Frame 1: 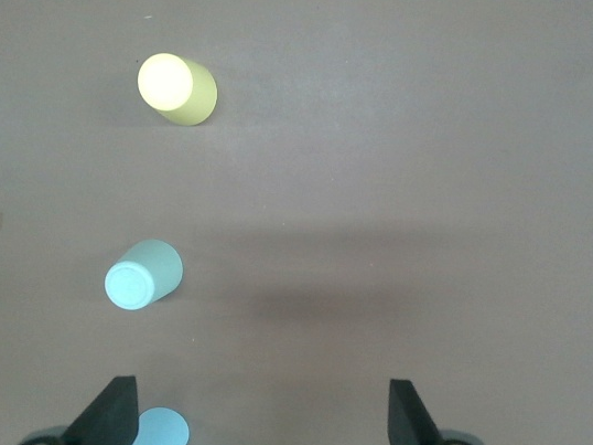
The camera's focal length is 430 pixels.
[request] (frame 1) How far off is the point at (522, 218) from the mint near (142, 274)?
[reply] I get 18.2 inches.
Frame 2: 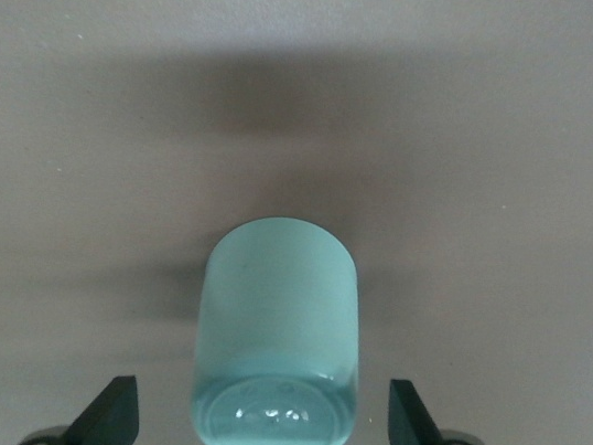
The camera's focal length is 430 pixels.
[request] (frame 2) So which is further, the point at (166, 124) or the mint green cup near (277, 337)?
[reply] It's the point at (166, 124).
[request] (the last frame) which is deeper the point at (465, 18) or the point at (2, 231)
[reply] Looks like the point at (2, 231).
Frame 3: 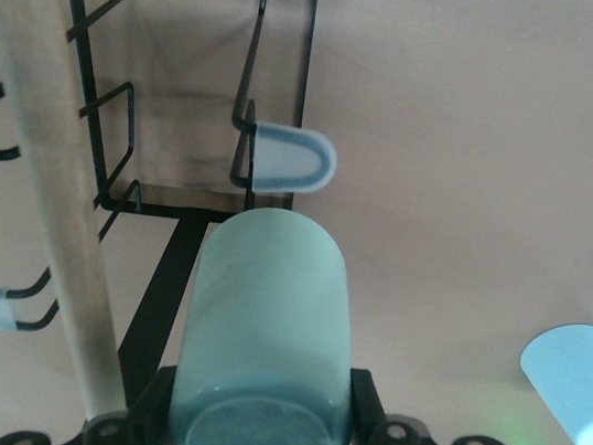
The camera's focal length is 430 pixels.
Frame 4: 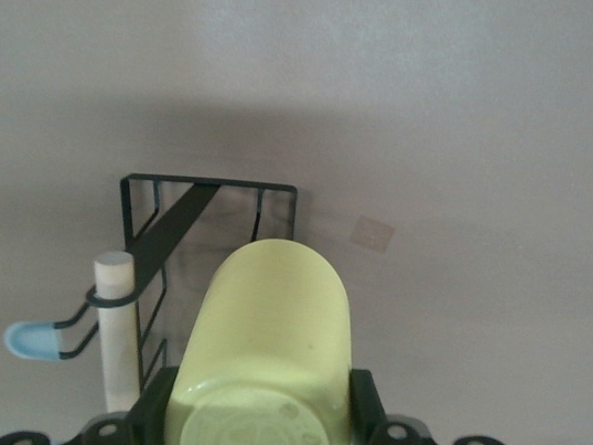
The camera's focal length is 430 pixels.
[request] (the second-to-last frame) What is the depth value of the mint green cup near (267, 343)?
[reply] About 4.8 inches.
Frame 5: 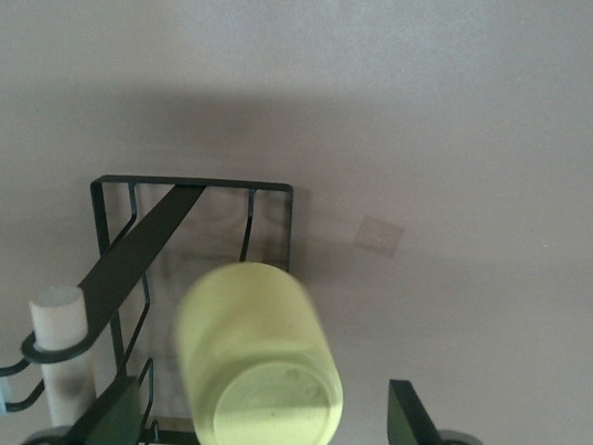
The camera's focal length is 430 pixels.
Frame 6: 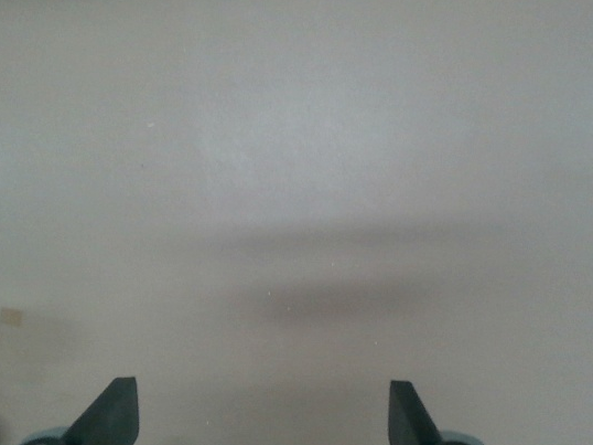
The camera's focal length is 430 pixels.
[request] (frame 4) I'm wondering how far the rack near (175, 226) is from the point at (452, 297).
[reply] Somewhere around 9.2 inches.
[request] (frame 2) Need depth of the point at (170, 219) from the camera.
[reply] It's roughly 7.7 inches from the lens.
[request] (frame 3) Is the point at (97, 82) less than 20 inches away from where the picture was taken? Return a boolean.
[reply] true
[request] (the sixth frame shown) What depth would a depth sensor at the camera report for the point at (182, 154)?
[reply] 21.3 inches from the camera.
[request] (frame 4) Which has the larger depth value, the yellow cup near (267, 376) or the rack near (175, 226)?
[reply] The rack lies farther out.
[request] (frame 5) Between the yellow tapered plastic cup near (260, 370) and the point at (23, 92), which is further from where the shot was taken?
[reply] The point at (23, 92), it's more distant.
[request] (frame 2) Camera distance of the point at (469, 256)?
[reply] The depth is 8.1 inches.
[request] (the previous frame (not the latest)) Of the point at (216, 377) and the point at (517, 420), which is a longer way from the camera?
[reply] The point at (517, 420) is further.
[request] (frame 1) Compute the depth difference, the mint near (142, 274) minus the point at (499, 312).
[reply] I'd say -3.4 inches.
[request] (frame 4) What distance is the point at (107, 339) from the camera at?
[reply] Roughly 6.3 inches.
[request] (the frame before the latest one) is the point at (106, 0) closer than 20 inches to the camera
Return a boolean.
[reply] true
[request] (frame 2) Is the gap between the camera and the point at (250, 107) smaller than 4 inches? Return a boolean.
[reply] false
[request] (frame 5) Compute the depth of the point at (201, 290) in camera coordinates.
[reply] It's roughly 8.7 inches from the lens.
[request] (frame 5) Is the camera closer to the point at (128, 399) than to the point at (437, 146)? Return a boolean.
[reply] true
